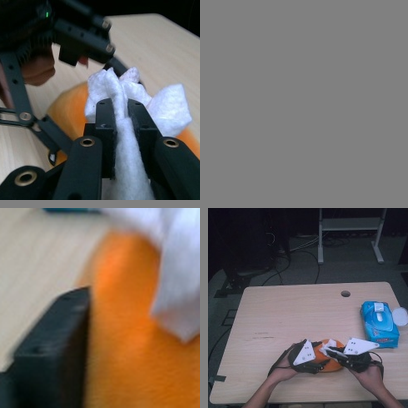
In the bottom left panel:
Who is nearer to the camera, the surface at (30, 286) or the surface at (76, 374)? surface at (76, 374)
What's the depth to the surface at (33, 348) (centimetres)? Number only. 7.3
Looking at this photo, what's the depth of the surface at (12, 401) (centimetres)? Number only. 6.7
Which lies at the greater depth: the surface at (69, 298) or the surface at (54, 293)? surface at (54, 293)
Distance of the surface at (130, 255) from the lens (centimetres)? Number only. 9.1
